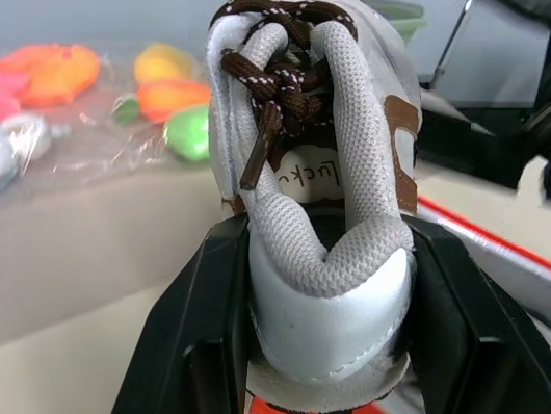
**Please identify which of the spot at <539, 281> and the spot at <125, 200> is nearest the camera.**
The spot at <539, 281>

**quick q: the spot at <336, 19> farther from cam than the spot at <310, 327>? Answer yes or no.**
Yes

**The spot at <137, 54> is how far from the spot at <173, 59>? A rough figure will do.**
4 cm

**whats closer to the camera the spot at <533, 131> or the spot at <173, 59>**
The spot at <533, 131>

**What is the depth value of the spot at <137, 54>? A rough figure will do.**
51 cm

